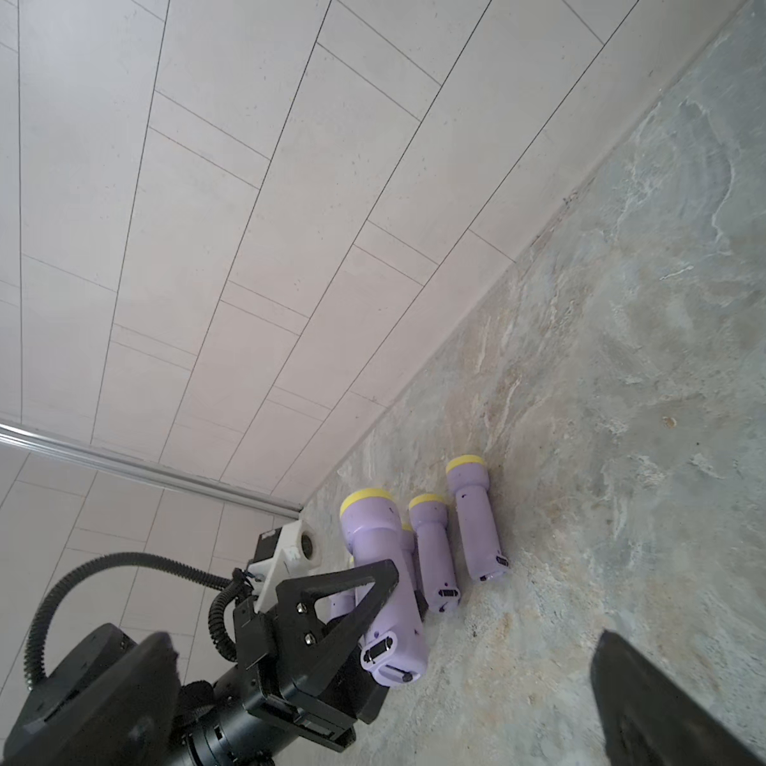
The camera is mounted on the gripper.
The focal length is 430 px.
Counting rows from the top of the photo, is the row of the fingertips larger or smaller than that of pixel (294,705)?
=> Smaller
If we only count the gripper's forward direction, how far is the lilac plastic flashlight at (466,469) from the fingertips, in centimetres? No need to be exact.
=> 34
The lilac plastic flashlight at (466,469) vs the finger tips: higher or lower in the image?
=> Higher
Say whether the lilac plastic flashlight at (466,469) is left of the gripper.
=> No
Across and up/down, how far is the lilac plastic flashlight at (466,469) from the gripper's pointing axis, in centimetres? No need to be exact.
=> right by 10, down by 19
